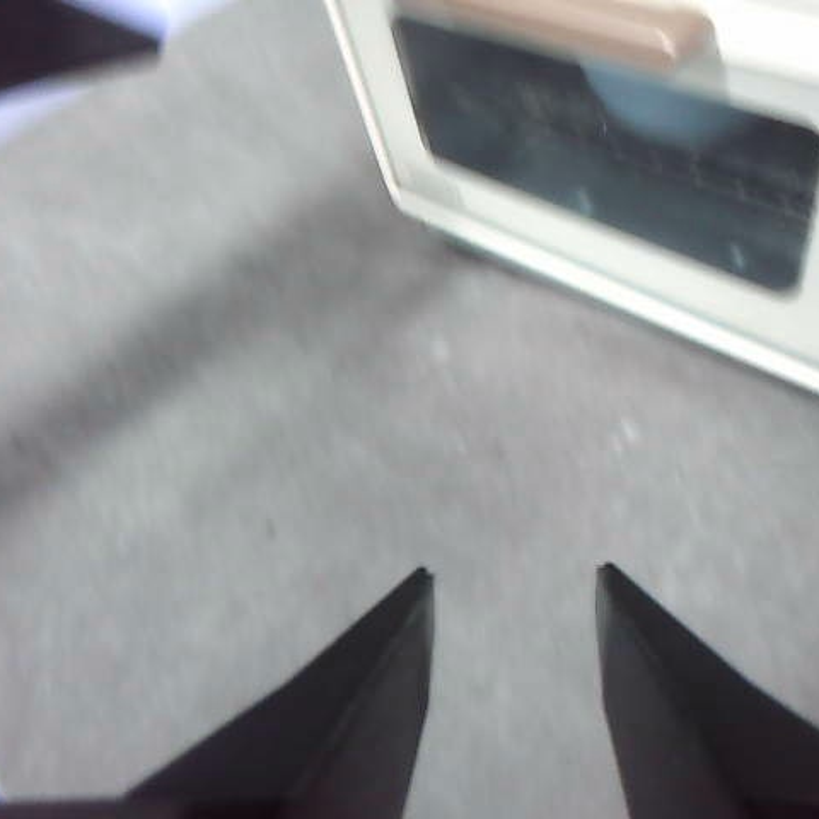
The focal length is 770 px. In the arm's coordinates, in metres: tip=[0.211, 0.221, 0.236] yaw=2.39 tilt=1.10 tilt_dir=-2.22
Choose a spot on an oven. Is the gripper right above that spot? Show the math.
Oven: at (686, 171)
Spot straight below the gripper: below the picture
Offset right in the picture ~ 0.059 m
Offset up in the picture ~ 0.234 m
Picture right, in the arm's axes = (cos(yaw), sin(yaw)) = (cos(2.39), sin(2.39)) = (-0.731, 0.683)
Picture up, in the arm's axes = (-sin(yaw), cos(yaw)) = (-0.683, -0.731)
Move = offset right * picture right + offset up * picture up = 0.059 * (-0.731, 0.683) + 0.234 * (-0.683, -0.731) = (-0.203, -0.131) m
Target = tip + move = (0.211, 0.221) + (-0.203, -0.131) = (0.008, 0.090) m
Distance to move = sqrt((-0.203)**2 + (-0.131)**2) = 0.242 m
Lined up (within 0.02 m)? 0.242 >= 0.02, so no
